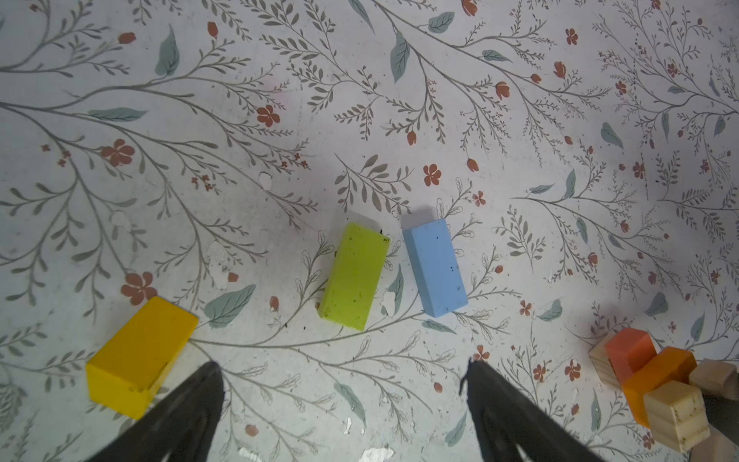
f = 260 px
Please work out how wide the blue block at <435, 266> is.
1) 5.6 cm
2) 9.9 cm
3) 3.2 cm
4) 1.8 cm

3)

Across, is the green block at <354, 275> bigger than 2 cm?
1) Yes
2) No

1)

Not the pixel distance, the real one: how far is the blue block at <435, 266> from the yellow block at <139, 354>?
1) 24.8 cm
2) 17.7 cm

2)

